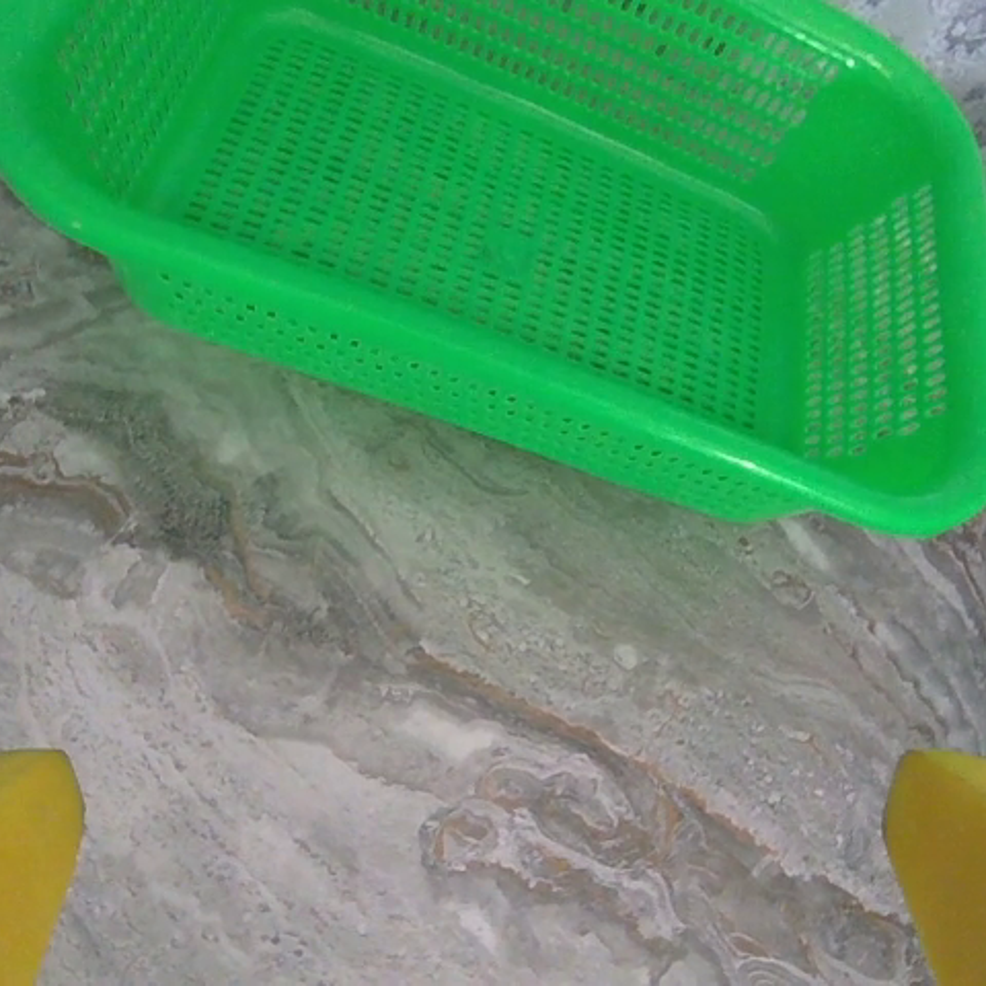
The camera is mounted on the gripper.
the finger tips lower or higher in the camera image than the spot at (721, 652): lower
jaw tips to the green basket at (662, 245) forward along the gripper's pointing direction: 0.36 m
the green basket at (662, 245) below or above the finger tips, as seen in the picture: above
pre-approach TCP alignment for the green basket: right: 0.09 m, then up: 0.01 m
